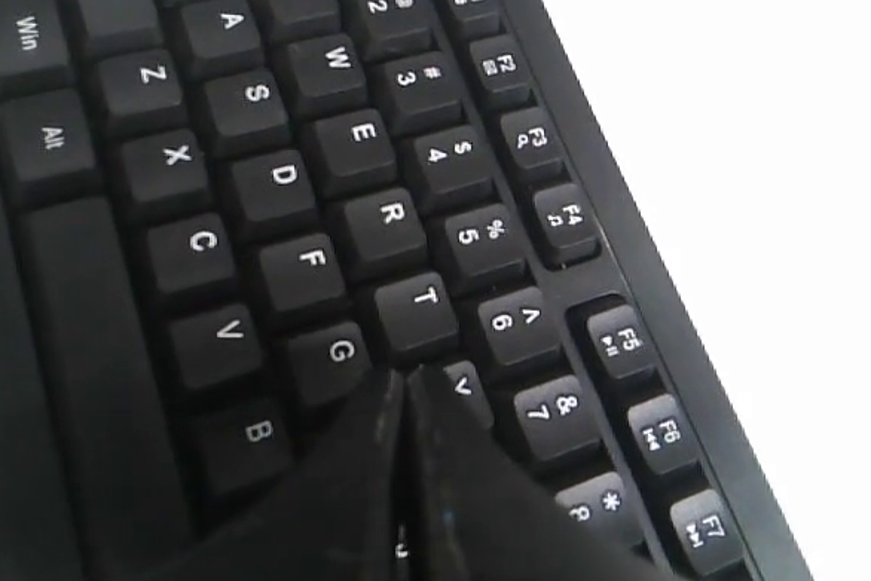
Q: Tell me how far into the scene the keyboard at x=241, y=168 sits, measured from the camera. (in inches) No need to be exact. Format: JSON
A: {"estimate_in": 6}
Q: does the gripper's pointing line pass within 0.9 in of the keyboard
Format: JSON
A: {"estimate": false}
